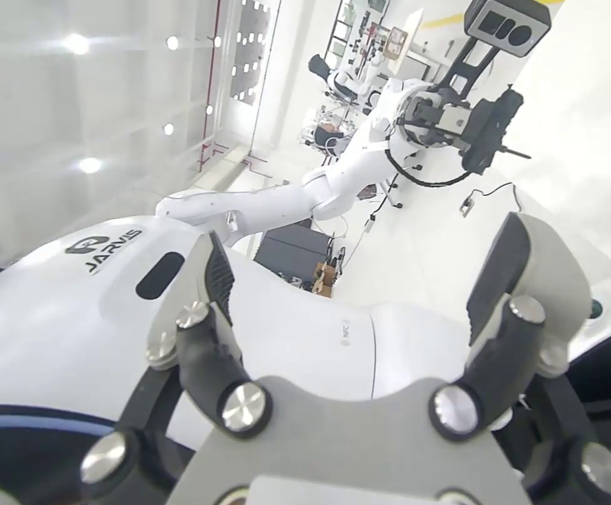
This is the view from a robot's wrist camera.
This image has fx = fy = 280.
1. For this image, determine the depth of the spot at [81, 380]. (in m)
Around 0.284 meters.
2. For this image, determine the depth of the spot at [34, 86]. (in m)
Around 3.985 meters.
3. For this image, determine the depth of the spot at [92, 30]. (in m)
Around 4.274 meters.
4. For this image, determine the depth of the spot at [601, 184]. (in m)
Around 0.328 meters.
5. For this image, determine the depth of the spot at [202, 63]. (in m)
Around 6.266 meters.
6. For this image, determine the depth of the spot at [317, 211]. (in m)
Around 0.617 meters.
